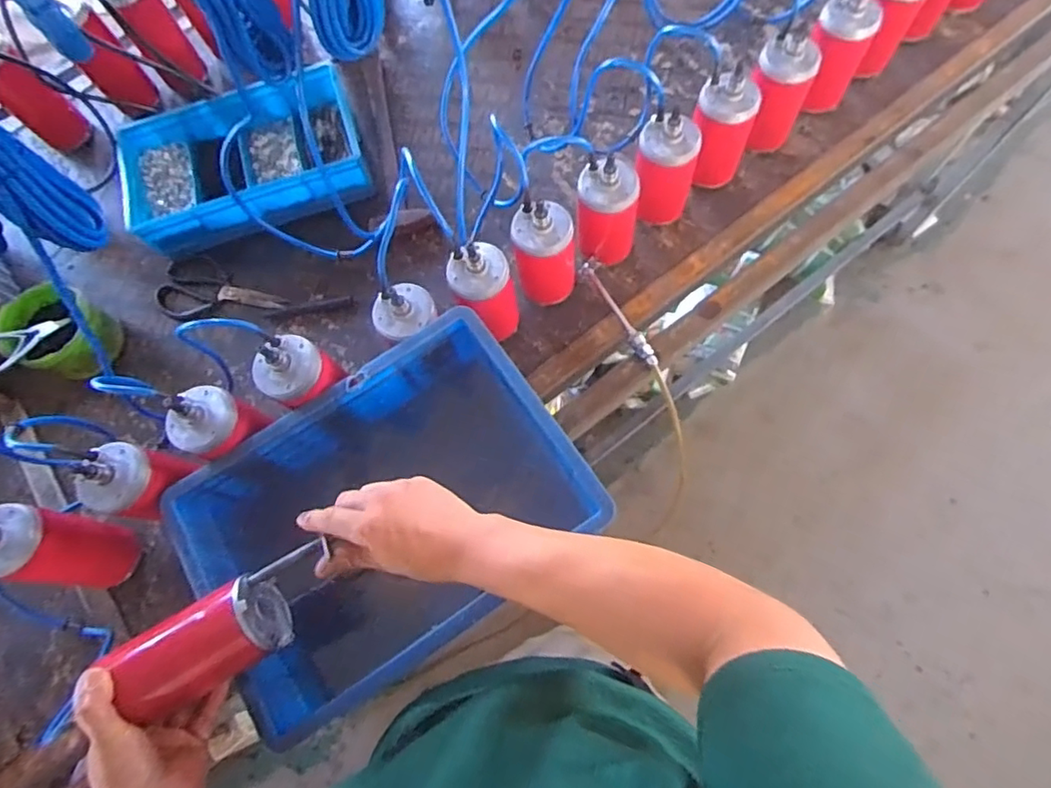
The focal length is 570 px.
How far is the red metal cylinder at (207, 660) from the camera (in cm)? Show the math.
Edge pixels: (113, 703), (286, 600)
Physical span: about 17.6 cm
Span in pixels = sqrt((286 - 113)^2 + (703 - 600)^2) = 201 px
Depth = focal length * physical span / span in pixels = 570 * 17.6 / 201 = 49.9 cm
